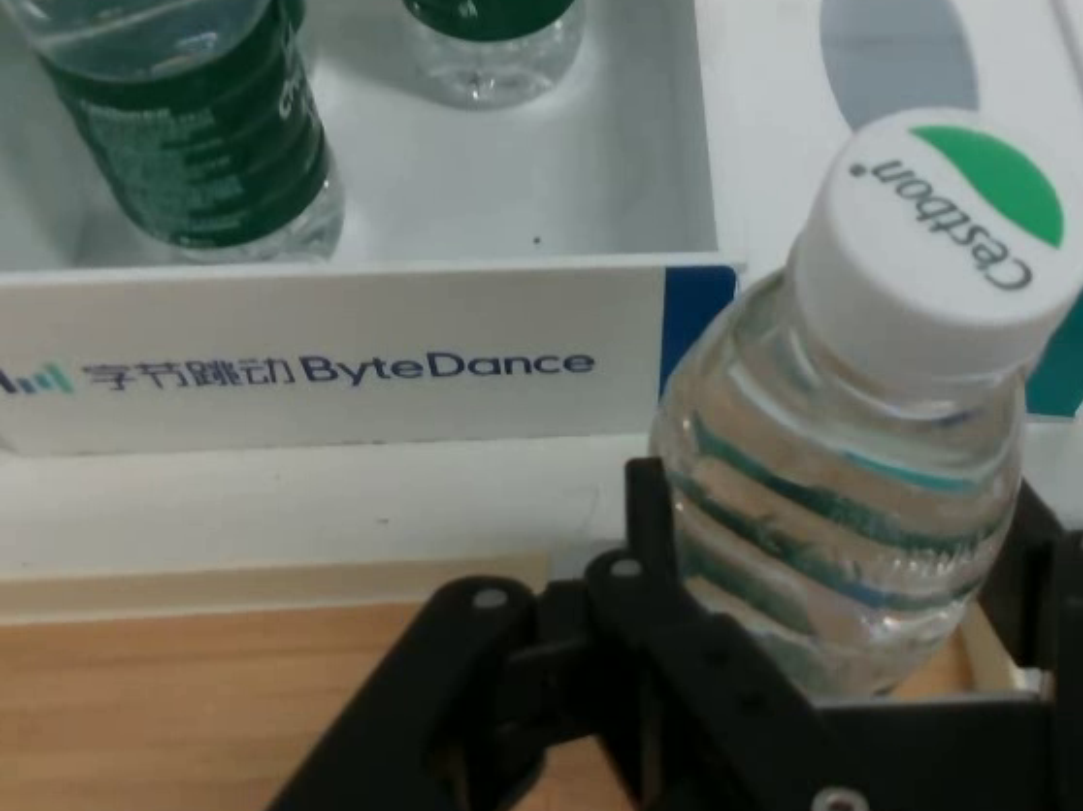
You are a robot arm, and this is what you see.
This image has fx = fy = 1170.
> The white cap @ column 942, row 253 width?
(1) 0.016 m
(2) 0.009 m
(3) 0.005 m
(4) 0.031 m
4
> closer to camera: the white cap @ column 942, row 253 or the bottle @ column 152, row 20?
(1) the white cap
(2) the bottle
1
> How far is the box @ column 688, row 121 from me, looking through this camera?
(1) 0.596 m
(2) 0.339 m
2
> How far apart are the box @ column 688, row 121 and the white cap @ column 942, row 253 in real space, point to point?
(1) 0.383 m
(2) 0.680 m
(3) 0.215 m
3
